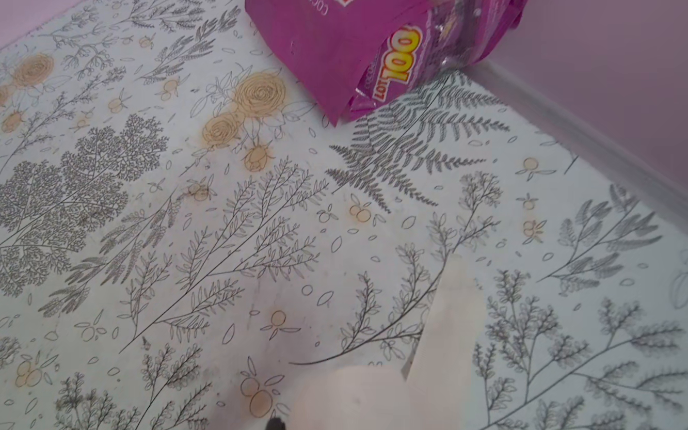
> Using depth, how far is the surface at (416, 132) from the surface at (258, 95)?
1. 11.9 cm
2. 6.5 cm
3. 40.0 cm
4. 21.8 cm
1
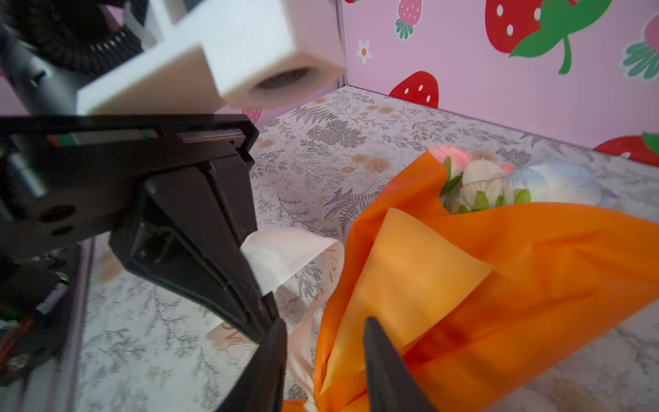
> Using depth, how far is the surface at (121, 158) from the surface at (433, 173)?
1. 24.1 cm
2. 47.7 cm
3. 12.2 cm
1
